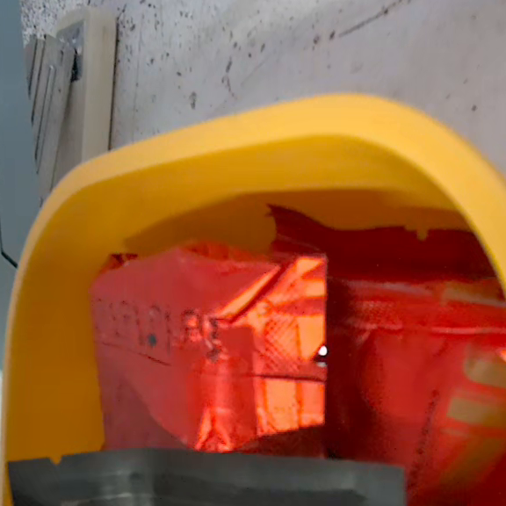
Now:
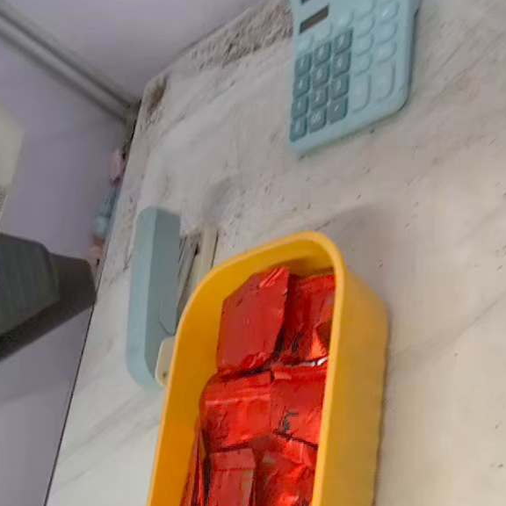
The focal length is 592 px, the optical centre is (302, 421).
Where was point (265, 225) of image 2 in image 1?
[221, 7]
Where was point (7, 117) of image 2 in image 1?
out of view
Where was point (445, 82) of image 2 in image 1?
out of view
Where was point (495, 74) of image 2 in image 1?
out of view
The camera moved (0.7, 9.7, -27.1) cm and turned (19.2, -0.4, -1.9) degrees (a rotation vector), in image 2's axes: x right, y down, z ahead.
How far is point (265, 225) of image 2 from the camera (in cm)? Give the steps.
Match in image 1: (221, 7)
Lens distortion: small, but non-square pixels can throw off triangulation
Estimated depth ~ 51.3 cm
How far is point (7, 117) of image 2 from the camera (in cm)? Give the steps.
Match in image 1: out of view, so can't triangulate
Estimated depth ~ 59.7 cm
